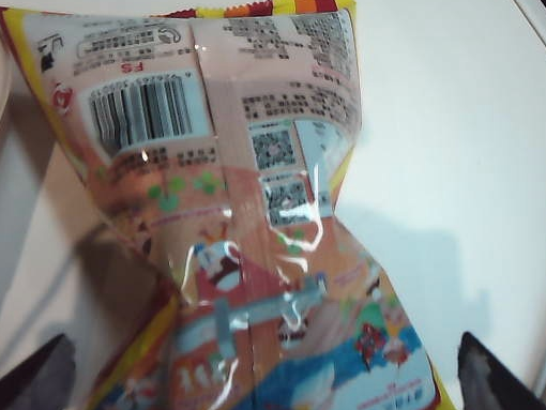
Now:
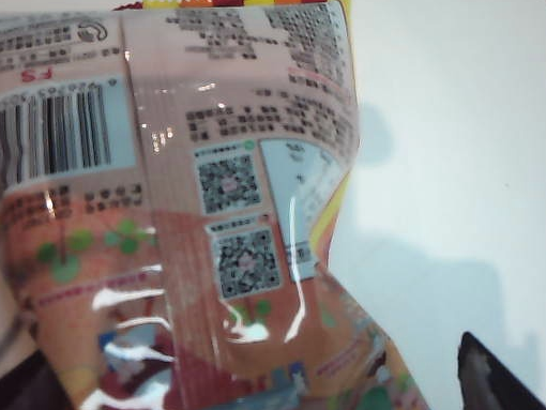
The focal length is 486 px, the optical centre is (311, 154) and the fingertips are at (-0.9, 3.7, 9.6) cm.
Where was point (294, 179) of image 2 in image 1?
[319, 147]
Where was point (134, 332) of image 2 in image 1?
[215, 246]
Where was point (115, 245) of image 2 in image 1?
[199, 188]
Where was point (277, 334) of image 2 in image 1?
[308, 252]
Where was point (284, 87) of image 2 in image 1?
[309, 80]
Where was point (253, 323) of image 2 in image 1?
[292, 245]
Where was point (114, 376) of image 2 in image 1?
[203, 273]
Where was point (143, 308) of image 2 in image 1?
[221, 231]
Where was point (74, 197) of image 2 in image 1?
[170, 155]
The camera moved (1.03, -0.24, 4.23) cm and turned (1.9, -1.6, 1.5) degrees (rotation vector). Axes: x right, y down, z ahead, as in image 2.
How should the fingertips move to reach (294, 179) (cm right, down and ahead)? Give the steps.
Same point in image 1: (319, 147)
Lens distortion: small
Without the rotation = (319, 147) rotated by (-1.9, 1.6, -1.5) degrees = (333, 163)
Disparity in x = 333 - 294 = 39 px
Pixels from centre = 333 - 311 = 22 px
Depth = (focal length · move right - pixels from centre · move ahead) / disparity = (486 · 1.03 - 22 · 4.23) / 39 = (500.58 - 93.06) / 39 = 407.52 / 39 = 10.4 cm
Right of the camera = (x - centre x) · depth / focal length = (294 - 311) · 10.4 / 486 = -0.4 cm
Down from the camera = (y - centre y) · depth / focal length = (179 - 154) · 10.4 / 486 = 0.5 cm
From the fingertips = (right, down, depth) - fingertips = (-0.4, 0.5, 10.4) - (-0.9, 3.7, 9.6) = (0.5, -3.2, 0.8) cm
If I closed now, would that point be between the fingertips? no
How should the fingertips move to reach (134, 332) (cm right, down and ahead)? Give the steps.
Same point in image 1: (215, 246)
Lens distortion: small
Without the rotation = (215, 246) rotated by (-1.9, 1.6, -1.5) degrees = (231, 265)
Disparity in x = 231 - 134 = 97 px
Pixels from centre = 231 - 311 = -80 px
Depth = (focal length · move right - pixels from centre · move ahead) / disparity = (486 · 1.03 - (-80) · 4.23) / 97 = (500.58 - (-338.4)) / 97 = 838.98 / 97 = 8.6 cm
Right of the camera = (x - centre x) · depth / focal length = (134 - 311) · 8.6 / 486 = -3.1 cm
Down from the camera = (y - centre y) · depth / focal length = (332 - 154) · 8.6 / 486 = 3.1 cm
From the fingertips = (right, down, depth) - fingertips = (-3.1, 3.1, 8.6) - (-0.9, 3.7, 9.6) = (-2.2, -0.6, -1.0) cm
If I closed now, would that point be between the fingertips? maybe
